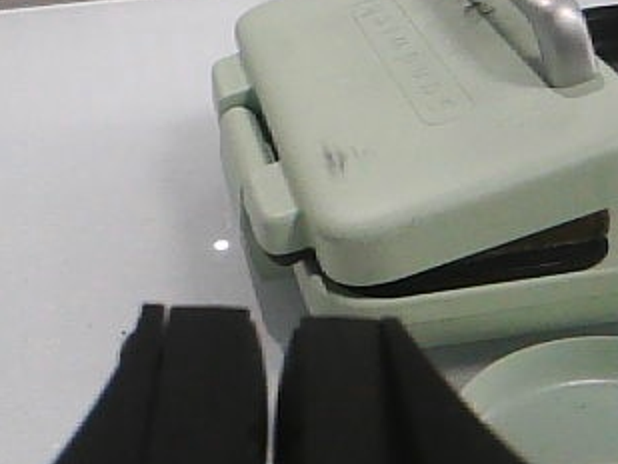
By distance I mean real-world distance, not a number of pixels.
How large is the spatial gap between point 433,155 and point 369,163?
30 millimetres

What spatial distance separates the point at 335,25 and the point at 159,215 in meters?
0.160

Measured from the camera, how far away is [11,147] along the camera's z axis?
26.60 inches

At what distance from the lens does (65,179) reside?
0.641 meters

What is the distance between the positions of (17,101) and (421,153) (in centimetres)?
39.7

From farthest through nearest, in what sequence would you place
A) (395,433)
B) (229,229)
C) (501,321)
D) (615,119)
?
(229,229) > (501,321) > (615,119) > (395,433)

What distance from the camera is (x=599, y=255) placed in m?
0.468

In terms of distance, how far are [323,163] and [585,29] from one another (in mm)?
136

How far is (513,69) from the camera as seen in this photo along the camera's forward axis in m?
0.480

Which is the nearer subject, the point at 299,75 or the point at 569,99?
the point at 569,99

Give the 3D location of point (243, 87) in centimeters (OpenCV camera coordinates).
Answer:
(-3.8, -8.4, 56.1)

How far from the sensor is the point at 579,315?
1.554 ft

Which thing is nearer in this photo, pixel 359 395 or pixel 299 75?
pixel 359 395

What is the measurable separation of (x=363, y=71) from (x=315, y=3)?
0.316ft

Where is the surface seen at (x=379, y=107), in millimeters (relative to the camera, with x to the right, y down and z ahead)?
(35, -62, 485)

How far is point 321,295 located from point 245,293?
9.8 centimetres

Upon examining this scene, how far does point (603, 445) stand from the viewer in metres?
0.445

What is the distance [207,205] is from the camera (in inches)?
24.14

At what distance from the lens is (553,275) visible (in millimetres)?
458

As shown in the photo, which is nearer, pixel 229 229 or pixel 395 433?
pixel 395 433

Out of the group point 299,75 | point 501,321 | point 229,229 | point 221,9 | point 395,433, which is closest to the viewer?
point 395,433

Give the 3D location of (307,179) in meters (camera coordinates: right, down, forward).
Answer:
(-0.001, -0.025, 0.458)

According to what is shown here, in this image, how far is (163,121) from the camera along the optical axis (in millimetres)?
704
